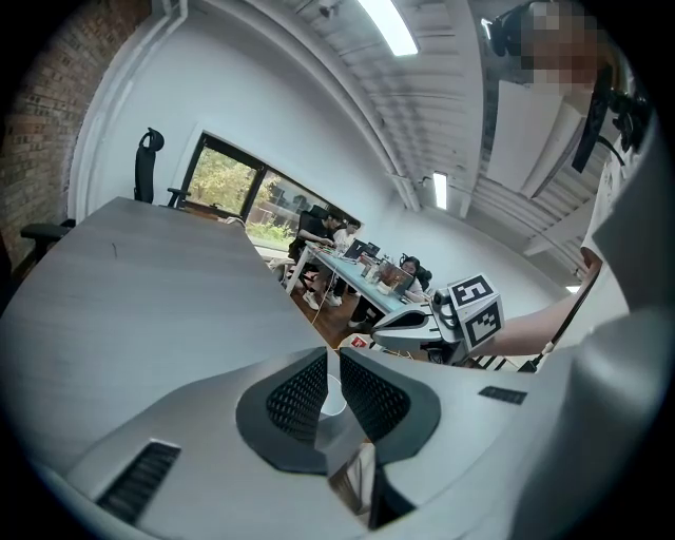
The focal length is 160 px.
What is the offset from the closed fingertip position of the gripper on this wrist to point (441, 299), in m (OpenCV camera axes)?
(0.154, -0.006, 0.102)

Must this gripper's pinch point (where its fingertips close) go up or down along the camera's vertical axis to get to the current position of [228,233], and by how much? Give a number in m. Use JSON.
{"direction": "up", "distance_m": 0.244}

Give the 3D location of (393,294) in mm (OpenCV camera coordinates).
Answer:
(547, 247, 1401)

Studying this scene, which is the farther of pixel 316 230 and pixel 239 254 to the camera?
pixel 316 230

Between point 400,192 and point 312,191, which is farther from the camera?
point 400,192

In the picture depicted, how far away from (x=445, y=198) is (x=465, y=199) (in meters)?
0.572

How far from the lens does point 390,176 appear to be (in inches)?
107.10

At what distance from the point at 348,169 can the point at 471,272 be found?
361.5cm

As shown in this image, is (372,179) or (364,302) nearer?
(364,302)

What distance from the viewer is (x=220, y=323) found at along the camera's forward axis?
1.042 feet

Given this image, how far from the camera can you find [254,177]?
1875mm

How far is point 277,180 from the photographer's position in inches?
82.04

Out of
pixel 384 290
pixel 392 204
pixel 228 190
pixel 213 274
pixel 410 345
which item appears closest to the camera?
pixel 410 345

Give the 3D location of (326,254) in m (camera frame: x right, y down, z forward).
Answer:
(-0.077, -0.127, 1.492)

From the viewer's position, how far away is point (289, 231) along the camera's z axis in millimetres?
2747

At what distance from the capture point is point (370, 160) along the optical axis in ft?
9.505

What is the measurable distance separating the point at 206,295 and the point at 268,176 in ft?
7.164

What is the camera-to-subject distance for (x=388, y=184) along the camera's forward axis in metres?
3.747

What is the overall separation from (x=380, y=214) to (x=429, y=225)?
1372 millimetres

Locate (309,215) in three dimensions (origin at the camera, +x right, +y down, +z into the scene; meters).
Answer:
(-0.338, -0.711, 2.080)

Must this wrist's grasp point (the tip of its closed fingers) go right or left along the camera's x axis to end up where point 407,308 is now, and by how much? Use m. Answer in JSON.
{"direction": "right", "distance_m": 0.116}

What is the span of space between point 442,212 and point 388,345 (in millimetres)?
4645

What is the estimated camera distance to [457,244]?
10.986 feet

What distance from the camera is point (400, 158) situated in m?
2.745

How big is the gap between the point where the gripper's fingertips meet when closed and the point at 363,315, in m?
1.984

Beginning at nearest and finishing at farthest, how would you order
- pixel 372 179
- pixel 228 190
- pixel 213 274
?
pixel 213 274 → pixel 228 190 → pixel 372 179

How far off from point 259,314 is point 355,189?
10.710 ft
